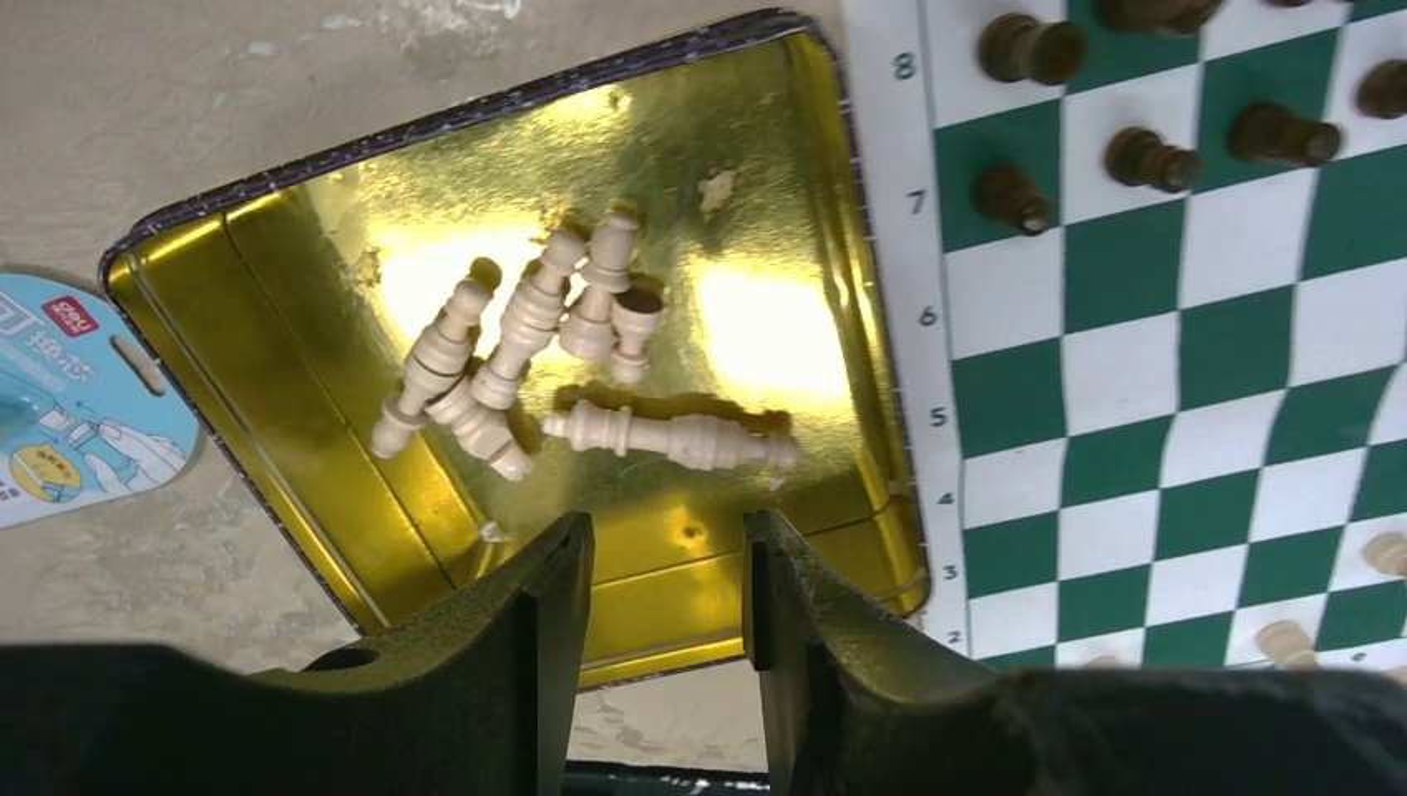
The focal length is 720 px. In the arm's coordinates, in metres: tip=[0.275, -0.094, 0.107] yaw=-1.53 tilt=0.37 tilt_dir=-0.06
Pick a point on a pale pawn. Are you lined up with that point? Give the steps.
Pale pawn: pixel (701, 440)
Spot straight below the gripper: (678, 360)
Gap right in the picture ≈ 0.007 m
Gap up in the picture ≈ -0.020 m
Picture right, in the arm's axes = (cos(yaw), sin(yaw)) = (cos(-1.53), sin(-1.53)) = (0.041, -0.999)
Picture up, in the arm's axes = (-sin(yaw), cos(yaw)) = (0.999, 0.041)
Move = gap right × picture right + gap up × picture up = 0.007 × (0.041, -0.999) + (-0.020) × (0.999, 0.041) = (-0.020, -0.008) m
Target = tip + move = (0.275, -0.094) + (-0.020, -0.008) = (0.255, -0.102) m
Length of the move = √((-0.020)² + (-0.008)²) = 0.022 m
Lined up (within 0.02 m)? 0.022 ≥ 0.02, so no
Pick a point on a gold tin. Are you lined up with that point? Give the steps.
Gold tin: pixel (281, 282)
Spot straight below the gripper: (678, 360)
Gap right in the picture ≈ -0.116 m
Gap up in the picture ≈ 0.026 m
Picture right, in the arm's axes = (cos(yaw), sin(yaw)) = (cos(-1.53), sin(-1.53)) = (0.041, -0.999)
Picture up, in the arm's axes = (-sin(yaw), cos(yaw)) = (0.999, 0.041)
Move = gap right × picture right + gap up × picture up = -0.116 × (0.041, -0.999) + 0.026 × (0.999, 0.041) = (0.021, 0.117) m
Target = tip + move = (0.275, -0.094) + (0.021, 0.117) = (0.296, 0.023) m
Length of the move = √(0.021² + 0.117²) = 0.119 m
Lined up (within 0.02 m)? 0.119 ≥ 0.02, so no
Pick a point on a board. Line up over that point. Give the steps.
Board: pixel (1150, 355)
Spot straight below the gripper: (678, 360)
Gap right in the picture ≈ 0.156 m
Gap up in the picture ≈ 0.000 m
Picture right, in the arm's axes = (cos(yaw), sin(yaw)) = (cos(-1.53), sin(-1.53)) = (0.041, -0.999)
Picture up, in the arm's axes = (-sin(yaw), cos(yaw)) = (0.999, 0.041)
Move = gap right × picture right + gap up × picture up = 0.156 × (0.041, -0.999) + 0.000 × (0.999, 0.041) = (0.006, -0.156) m
Target = tip + move = (0.275, -0.094) + (0.006, -0.156) = (0.281, -0.250) m
Length of the move = √(0.006² + (-0.156)²) = 0.156 m
Lined up to begin with (within 0.02 m)? 0.156 ≥ 0.02, so no
